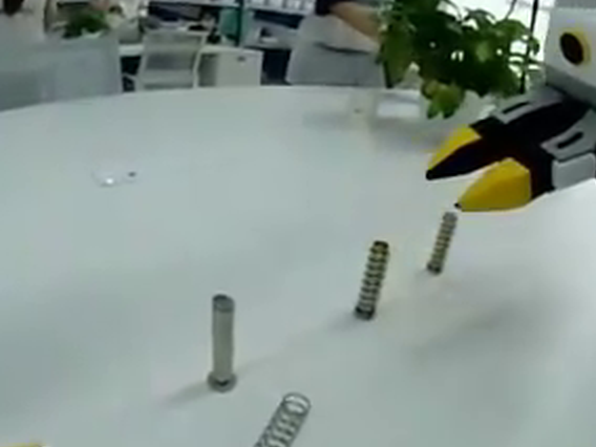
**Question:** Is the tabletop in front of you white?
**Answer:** Yes, it's white.

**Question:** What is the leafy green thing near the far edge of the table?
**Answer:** It is a plant.

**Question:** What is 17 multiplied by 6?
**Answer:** It's 102.

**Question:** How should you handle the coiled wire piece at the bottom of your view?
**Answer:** Grip it gently around its sides so the coils don't bend or spring out of your grasp.

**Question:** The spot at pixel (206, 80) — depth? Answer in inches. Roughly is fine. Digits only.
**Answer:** 120

